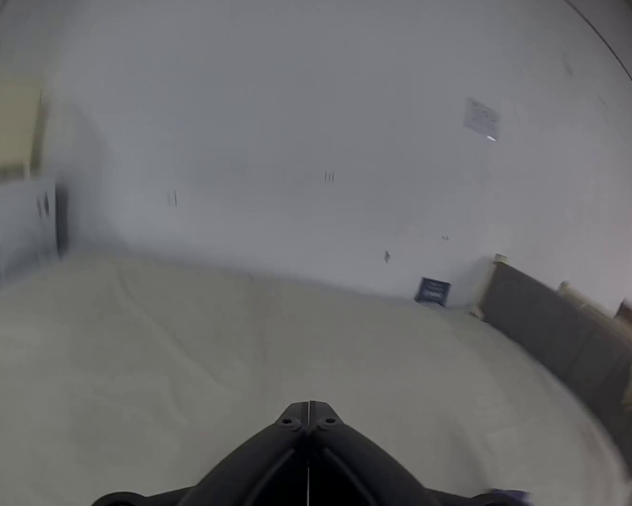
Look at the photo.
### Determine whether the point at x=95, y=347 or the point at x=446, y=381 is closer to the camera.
The point at x=95, y=347.

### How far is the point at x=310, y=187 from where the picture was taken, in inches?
Around 43.3 inches.

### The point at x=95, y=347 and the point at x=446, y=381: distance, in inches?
Around 34.9 inches.

